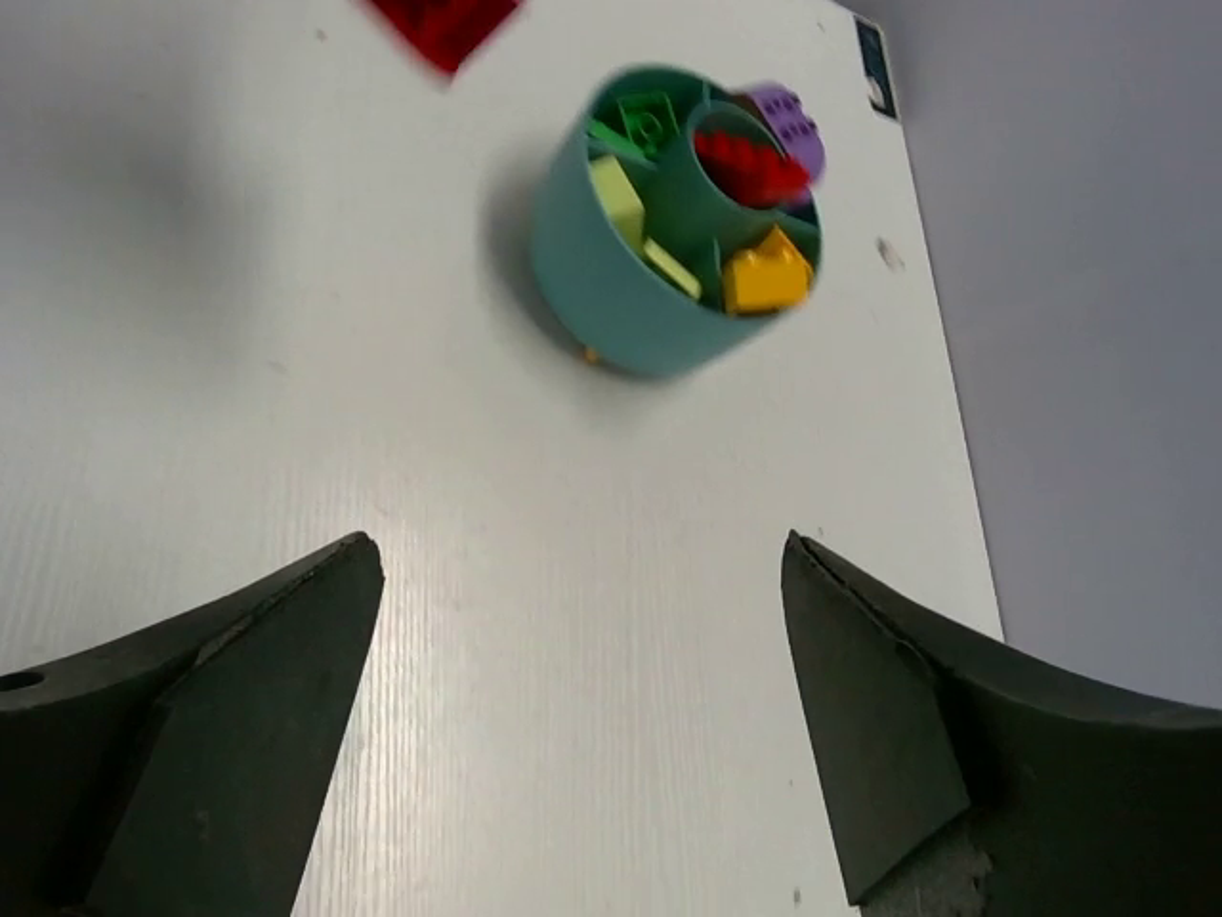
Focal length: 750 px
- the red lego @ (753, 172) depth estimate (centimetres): 34.2
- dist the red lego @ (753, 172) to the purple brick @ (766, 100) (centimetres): 6.7
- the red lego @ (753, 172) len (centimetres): 5.2
